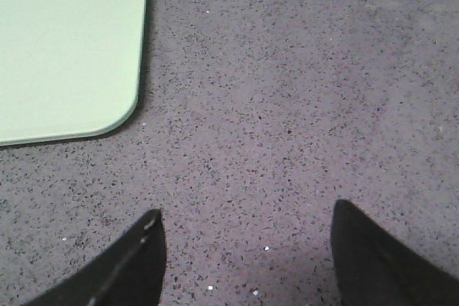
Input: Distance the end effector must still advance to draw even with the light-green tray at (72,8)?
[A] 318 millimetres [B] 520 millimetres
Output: A
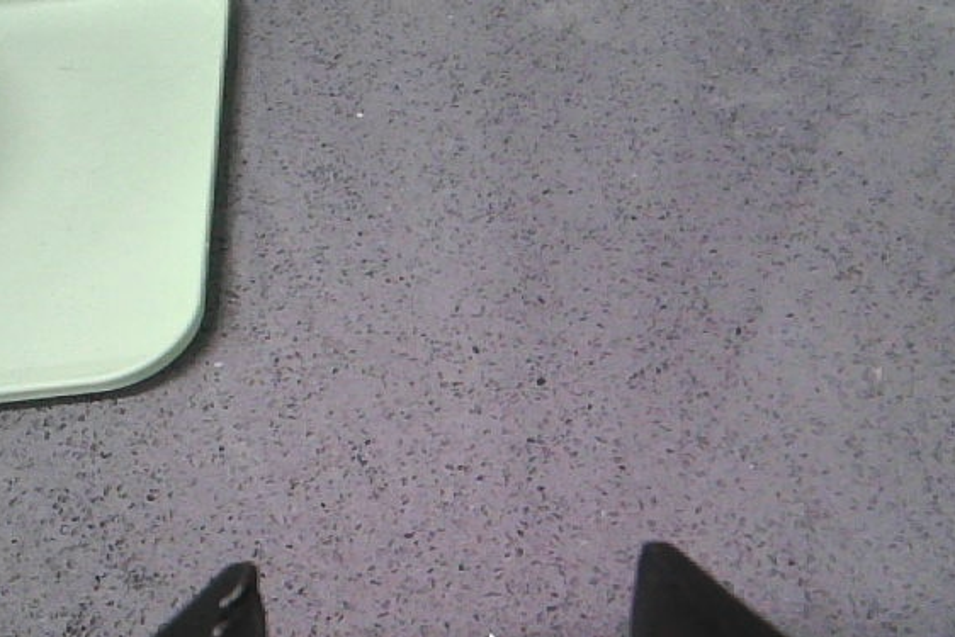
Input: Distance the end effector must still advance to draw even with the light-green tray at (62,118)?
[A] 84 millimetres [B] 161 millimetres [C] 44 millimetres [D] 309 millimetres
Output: D
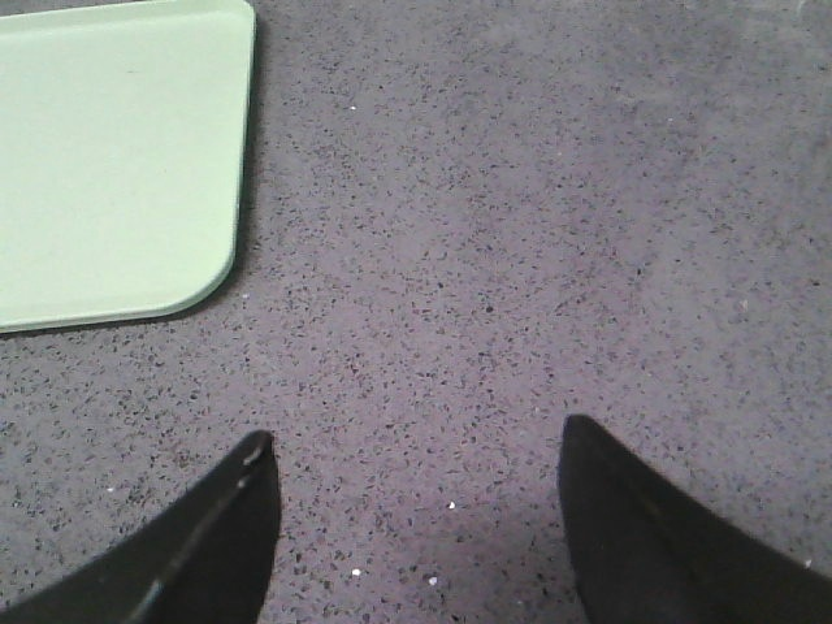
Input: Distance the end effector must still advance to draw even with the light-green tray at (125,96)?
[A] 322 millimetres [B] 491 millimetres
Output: A
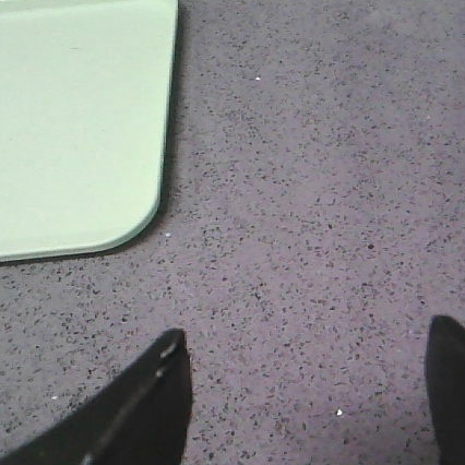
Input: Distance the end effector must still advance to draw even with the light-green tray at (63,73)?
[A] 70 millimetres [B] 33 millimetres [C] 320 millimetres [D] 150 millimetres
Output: C
